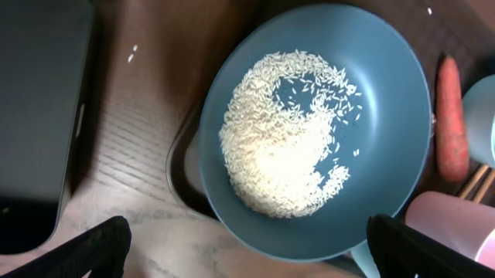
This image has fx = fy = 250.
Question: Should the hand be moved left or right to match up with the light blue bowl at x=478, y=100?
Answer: Right

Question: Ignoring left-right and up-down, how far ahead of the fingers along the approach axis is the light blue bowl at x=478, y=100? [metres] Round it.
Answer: 0.18 metres

